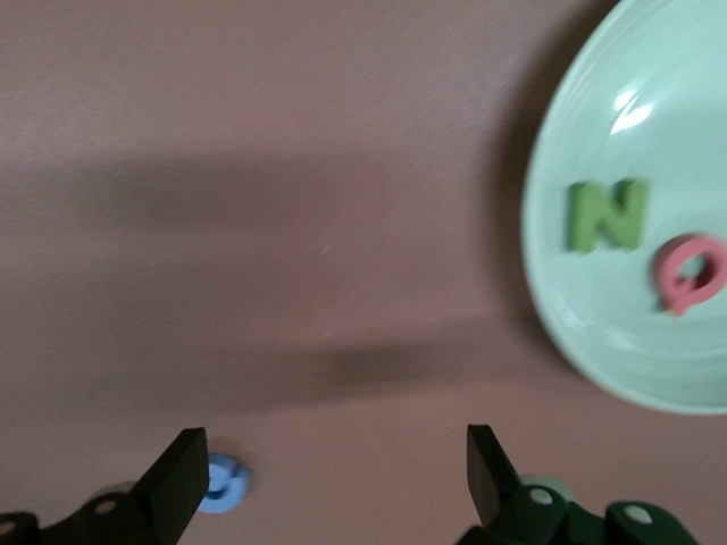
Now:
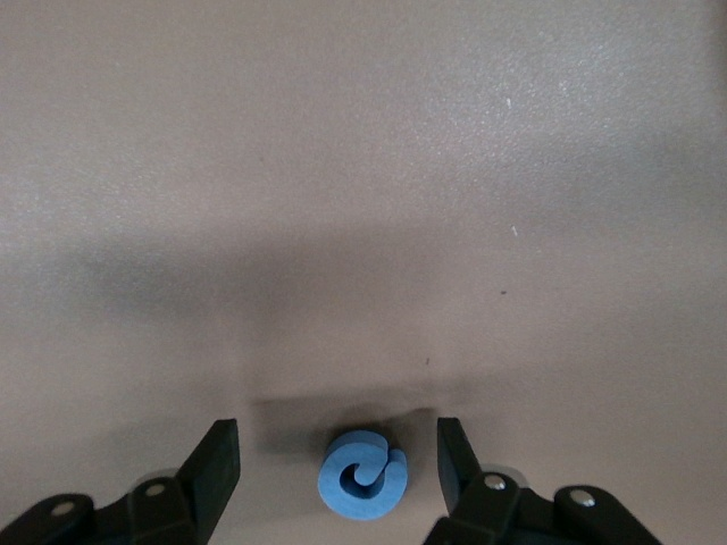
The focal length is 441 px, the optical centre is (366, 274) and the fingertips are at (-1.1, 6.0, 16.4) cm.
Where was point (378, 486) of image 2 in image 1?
[227, 492]
